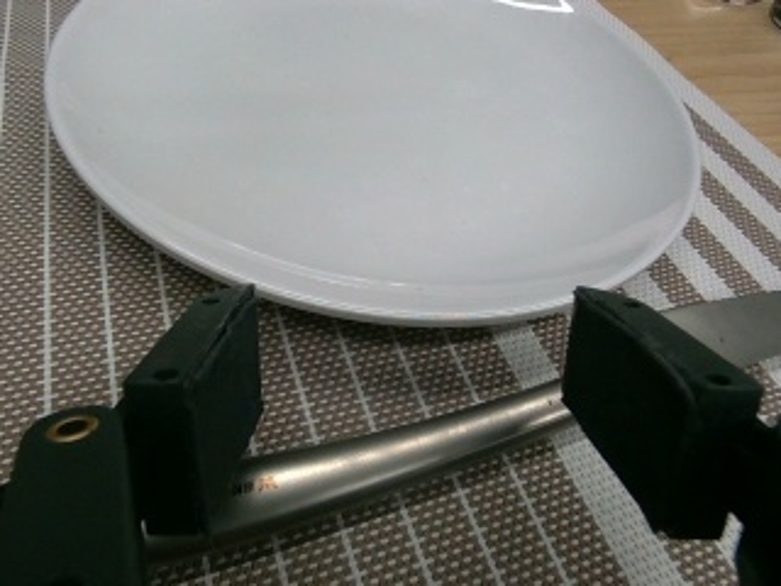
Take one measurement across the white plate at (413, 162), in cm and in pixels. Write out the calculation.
Physical span ~ 17.5 cm
Opposite edges: (71, 162), (696, 162)
Span in the image = 696 - 71 = 625 px
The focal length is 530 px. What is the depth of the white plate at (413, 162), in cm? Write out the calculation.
Depth = focal length * physical span / span in the image = 530 * 17.5 / 625 = 14.8 cm
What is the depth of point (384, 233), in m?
0.144
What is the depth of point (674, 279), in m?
0.155
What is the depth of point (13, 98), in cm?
16.5
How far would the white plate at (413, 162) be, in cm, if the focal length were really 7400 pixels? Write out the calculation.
Depth = focal length * physical span / span in the image = 7400 * 17.5 / 625 = 207.2 cm
